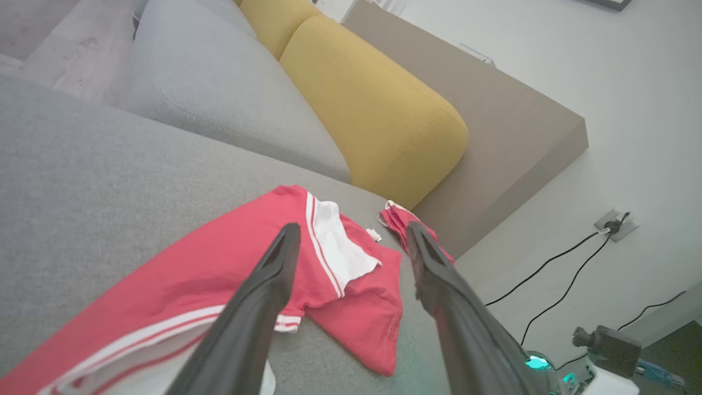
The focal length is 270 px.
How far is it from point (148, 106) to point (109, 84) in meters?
0.723

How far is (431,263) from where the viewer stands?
0.272 ft

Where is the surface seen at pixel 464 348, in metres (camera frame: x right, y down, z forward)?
(0.026, 0.032, 0.061)

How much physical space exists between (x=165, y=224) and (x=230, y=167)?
148 mm

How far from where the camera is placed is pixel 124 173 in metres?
0.247

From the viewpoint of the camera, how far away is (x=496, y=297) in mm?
1085

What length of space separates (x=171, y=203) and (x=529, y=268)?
1.182 m

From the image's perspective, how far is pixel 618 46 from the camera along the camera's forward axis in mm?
923

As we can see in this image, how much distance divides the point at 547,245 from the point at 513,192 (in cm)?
27.7

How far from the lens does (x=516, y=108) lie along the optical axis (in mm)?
888

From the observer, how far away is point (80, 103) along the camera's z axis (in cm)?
29.0

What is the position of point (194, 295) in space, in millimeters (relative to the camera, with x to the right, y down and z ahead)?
(-108, 60, 182)

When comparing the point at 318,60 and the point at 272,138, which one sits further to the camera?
the point at 318,60

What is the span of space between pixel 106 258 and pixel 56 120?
0.174 m

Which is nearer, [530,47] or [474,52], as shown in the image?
[530,47]

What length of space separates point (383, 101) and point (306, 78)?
536mm

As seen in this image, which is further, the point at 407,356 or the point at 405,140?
the point at 405,140

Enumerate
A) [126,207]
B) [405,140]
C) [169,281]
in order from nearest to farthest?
[169,281]
[126,207]
[405,140]

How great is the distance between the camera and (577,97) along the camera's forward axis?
99.5cm

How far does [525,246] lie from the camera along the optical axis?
41.16 inches

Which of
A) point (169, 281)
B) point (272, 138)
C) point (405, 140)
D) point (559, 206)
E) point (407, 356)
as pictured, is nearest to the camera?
point (169, 281)

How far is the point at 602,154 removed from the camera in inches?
36.30

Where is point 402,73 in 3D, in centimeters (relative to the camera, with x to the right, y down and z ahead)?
(17.8, -47.0, 92.4)
